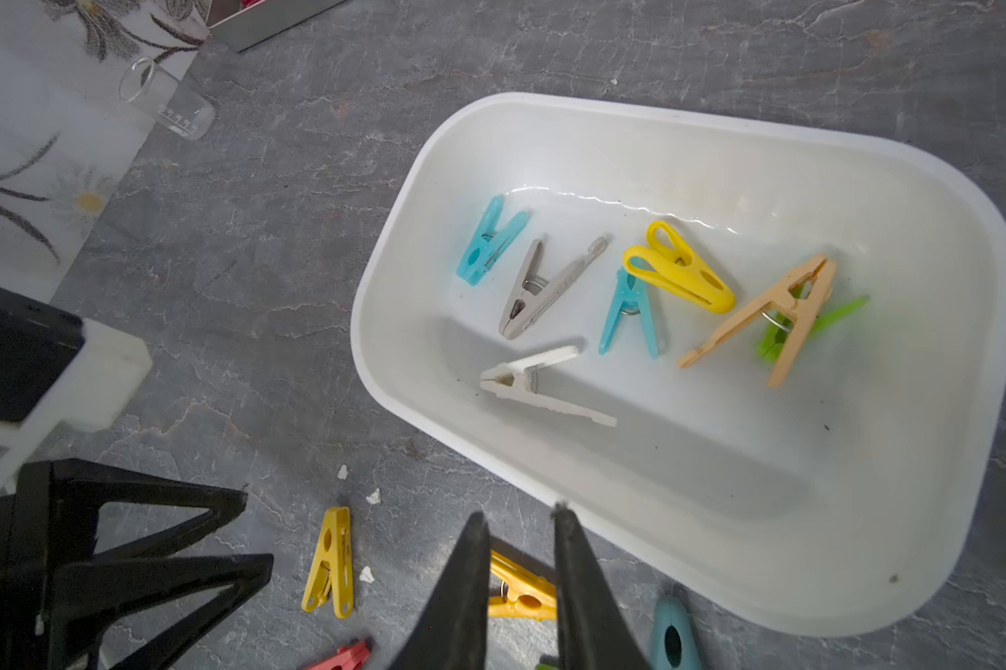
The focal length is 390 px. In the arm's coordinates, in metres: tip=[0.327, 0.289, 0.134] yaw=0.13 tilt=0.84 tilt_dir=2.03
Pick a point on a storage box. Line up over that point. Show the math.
Storage box: pixel (550, 101)
Where the gripper would land: (565, 509)
Gap right in the image ≈ -0.001 m
Gap up in the image ≈ 0.174 m
Image right, in the arm's axes = (cos(yaw), sin(yaw)) = (cos(0.13), sin(0.13)) = (0.992, 0.130)
Image up, in the arm's axes = (-sin(yaw), cos(yaw)) = (-0.130, 0.992)
Move = gap right · image right + gap up · image up = -0.001 · (0.992, 0.130) + 0.174 · (-0.130, 0.992) = (-0.024, 0.172) m
Target = tip + move = (0.327, 0.289) + (-0.024, 0.172) = (0.303, 0.461) m
Distance to move = √((-0.024)² + 0.172²) = 0.174 m
Lined up before moving (within 0.02 m)? 0.174 ≥ 0.02, so no
